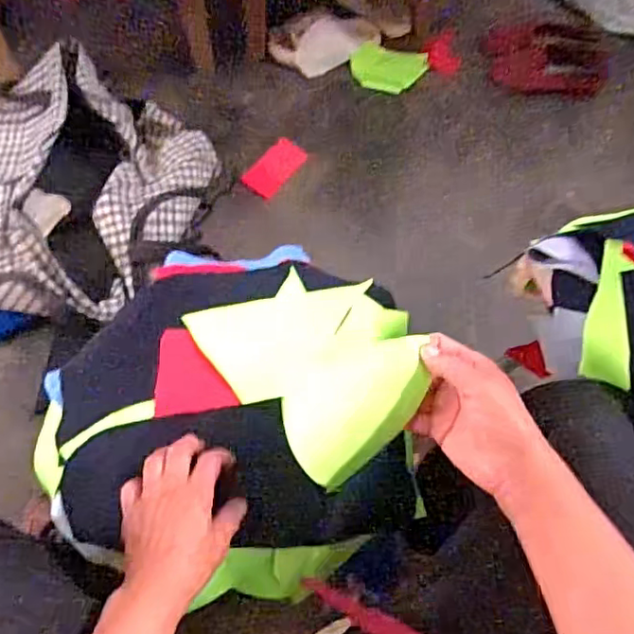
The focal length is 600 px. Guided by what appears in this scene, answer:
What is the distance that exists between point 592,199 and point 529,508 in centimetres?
80.6

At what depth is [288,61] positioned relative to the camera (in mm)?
1203

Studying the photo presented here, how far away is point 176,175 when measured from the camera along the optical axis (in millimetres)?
995

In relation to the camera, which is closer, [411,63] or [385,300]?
[385,300]

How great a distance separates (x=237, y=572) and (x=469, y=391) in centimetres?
28.9

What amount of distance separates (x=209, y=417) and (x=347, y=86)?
0.875 meters

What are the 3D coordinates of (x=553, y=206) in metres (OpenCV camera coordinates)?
(0.430, -0.201, 1.096)

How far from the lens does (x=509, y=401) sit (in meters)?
0.410

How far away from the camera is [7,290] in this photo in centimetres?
87.8

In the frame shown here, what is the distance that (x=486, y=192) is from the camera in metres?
1.168

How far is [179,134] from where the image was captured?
1.062 metres

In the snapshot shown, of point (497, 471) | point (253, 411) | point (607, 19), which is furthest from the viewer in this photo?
point (607, 19)

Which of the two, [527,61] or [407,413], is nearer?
[407,413]

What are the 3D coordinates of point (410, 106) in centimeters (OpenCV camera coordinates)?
(19.0, -42.8, 122.4)

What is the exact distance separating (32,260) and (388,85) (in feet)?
2.505

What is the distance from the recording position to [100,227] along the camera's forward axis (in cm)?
91.0

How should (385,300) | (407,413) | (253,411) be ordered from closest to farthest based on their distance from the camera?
(407,413) < (253,411) < (385,300)

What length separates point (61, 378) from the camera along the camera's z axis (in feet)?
1.986

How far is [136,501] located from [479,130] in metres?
0.975

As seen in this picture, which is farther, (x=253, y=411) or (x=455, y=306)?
(x=455, y=306)

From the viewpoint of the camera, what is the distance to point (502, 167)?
45.42 inches

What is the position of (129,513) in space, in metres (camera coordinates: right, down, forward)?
(-0.157, 0.164, 0.502)

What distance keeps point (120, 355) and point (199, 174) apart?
19.50 inches
